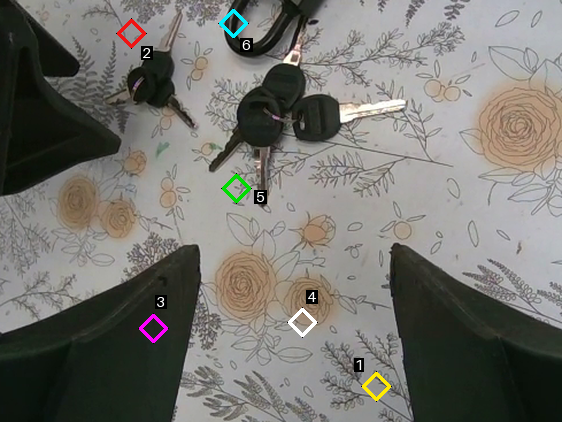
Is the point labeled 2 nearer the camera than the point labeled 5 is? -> Nope
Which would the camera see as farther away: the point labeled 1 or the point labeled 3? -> point labeled 1
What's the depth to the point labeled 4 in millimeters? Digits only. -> 252
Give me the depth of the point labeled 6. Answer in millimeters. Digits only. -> 274
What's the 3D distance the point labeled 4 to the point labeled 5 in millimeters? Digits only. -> 89
